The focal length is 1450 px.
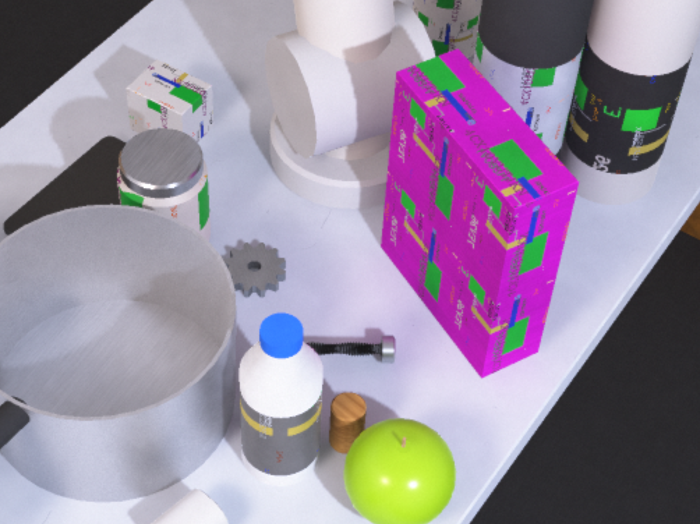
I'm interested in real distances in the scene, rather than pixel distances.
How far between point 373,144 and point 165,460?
356mm

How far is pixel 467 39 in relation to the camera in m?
1.379

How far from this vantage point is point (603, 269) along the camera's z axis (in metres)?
1.244

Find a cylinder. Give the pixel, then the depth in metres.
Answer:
(346, 420), 1.078 metres

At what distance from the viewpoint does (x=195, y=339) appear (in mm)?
1174

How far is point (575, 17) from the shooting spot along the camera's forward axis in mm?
1142

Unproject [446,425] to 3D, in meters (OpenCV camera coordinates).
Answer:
(0.076, 0.129, 1.135)

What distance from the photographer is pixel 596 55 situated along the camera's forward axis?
1.188 meters

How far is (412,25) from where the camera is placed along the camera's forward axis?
3.996ft

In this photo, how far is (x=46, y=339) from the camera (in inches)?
45.97

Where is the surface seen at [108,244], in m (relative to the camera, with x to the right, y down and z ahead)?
(-0.192, -0.014, 1.145)

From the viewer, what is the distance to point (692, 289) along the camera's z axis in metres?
2.198

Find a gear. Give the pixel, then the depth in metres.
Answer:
[258, 261], 1.223 metres
